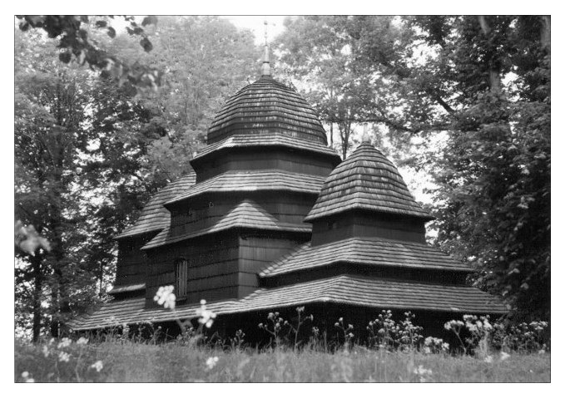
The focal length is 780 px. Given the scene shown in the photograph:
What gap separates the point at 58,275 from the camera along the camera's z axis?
2045 centimetres

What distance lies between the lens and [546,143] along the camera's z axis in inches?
560

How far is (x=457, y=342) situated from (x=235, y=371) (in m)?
9.42

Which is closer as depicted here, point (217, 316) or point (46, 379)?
point (46, 379)

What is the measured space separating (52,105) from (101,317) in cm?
678

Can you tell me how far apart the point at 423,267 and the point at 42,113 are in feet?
35.4

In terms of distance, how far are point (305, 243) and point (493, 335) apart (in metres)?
6.29

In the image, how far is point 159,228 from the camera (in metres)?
26.4

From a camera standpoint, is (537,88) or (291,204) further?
(291,204)

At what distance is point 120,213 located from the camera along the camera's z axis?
28859 mm

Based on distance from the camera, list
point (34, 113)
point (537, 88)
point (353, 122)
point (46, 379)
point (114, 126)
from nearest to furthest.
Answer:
point (46, 379), point (537, 88), point (34, 113), point (114, 126), point (353, 122)

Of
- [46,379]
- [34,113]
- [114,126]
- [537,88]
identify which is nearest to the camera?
[46,379]

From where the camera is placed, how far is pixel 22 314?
16812mm

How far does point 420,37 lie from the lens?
27.4 metres

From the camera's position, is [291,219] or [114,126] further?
[114,126]

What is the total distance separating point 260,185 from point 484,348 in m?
9.81

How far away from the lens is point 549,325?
14328mm

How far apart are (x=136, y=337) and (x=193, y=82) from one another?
1336 centimetres

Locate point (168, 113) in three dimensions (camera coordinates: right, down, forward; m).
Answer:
(-4.65, -3.90, 31.69)

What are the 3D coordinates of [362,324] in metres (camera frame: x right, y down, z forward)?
(1.84, 2.66, 17.86)

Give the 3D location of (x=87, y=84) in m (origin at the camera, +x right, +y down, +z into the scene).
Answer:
(-6.39, -4.10, 25.48)

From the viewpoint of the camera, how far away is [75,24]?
428 inches

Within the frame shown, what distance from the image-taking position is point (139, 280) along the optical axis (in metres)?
27.0
